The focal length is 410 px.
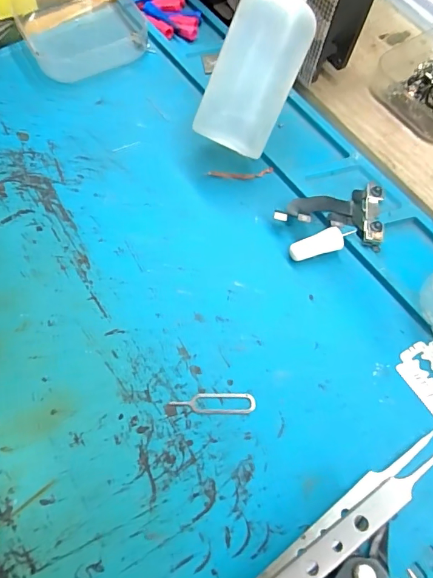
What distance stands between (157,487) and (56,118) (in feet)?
0.610

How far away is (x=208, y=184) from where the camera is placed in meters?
0.199

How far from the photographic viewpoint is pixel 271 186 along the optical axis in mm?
199

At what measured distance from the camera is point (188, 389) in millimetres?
160

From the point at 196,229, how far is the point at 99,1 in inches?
6.72

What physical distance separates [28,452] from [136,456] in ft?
0.130

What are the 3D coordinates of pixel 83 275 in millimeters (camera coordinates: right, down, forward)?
(-58, -6, 178)

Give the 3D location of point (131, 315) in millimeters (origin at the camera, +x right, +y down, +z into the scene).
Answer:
(-36, 11, 172)

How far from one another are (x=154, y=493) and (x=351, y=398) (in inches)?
3.28

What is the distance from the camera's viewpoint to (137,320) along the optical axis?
17.1 cm

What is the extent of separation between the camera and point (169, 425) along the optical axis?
0.507 feet

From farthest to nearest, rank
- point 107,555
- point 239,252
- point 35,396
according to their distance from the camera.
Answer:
point 239,252 → point 35,396 → point 107,555

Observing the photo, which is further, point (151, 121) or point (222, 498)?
point (151, 121)

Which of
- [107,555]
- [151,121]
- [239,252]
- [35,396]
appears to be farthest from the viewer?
[151,121]

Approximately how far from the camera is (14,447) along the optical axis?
0.493 feet

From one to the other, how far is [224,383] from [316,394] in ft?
0.122

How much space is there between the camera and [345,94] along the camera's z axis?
23.4 centimetres

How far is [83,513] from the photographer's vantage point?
5.59 inches

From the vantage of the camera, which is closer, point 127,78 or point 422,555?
point 422,555

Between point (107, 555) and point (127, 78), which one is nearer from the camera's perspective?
point (107, 555)

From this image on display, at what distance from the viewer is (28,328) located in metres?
0.168

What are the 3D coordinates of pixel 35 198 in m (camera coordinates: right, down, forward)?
(-0.086, -0.043, 0.193)

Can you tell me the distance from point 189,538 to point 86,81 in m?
0.225
